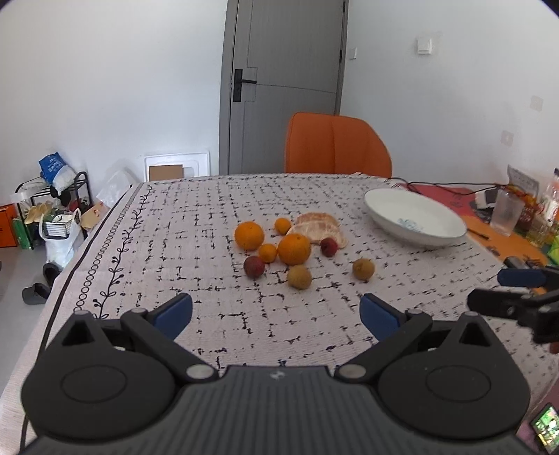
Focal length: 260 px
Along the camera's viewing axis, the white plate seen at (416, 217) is 47.0 cm out.
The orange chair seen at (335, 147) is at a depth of 96.3 cm.
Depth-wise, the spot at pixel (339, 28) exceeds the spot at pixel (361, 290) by 116.6 cm.
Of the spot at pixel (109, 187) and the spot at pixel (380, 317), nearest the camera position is the spot at pixel (380, 317).
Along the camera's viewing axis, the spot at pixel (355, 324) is 24.1 cm out.
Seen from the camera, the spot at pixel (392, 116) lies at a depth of 125.6 cm.
